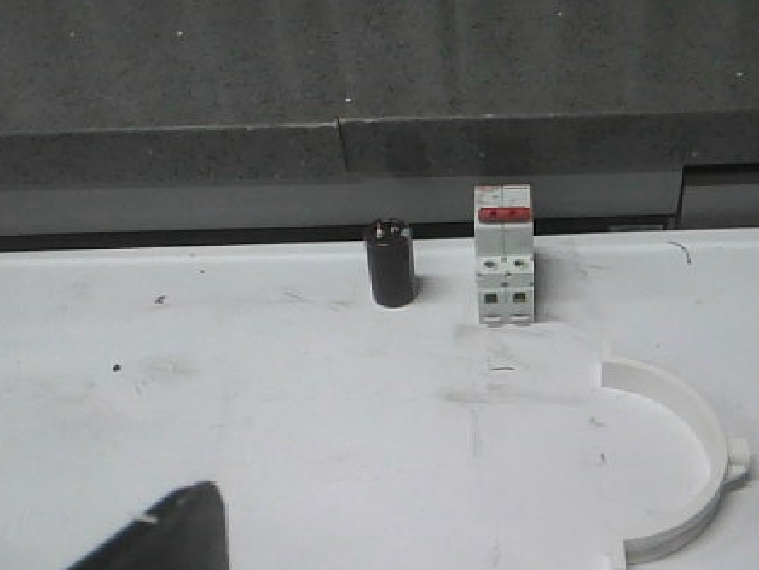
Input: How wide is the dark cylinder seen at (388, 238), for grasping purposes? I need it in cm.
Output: 2.6 cm
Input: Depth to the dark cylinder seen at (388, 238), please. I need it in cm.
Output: 51.1 cm
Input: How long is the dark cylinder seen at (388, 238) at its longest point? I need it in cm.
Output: 5.6 cm
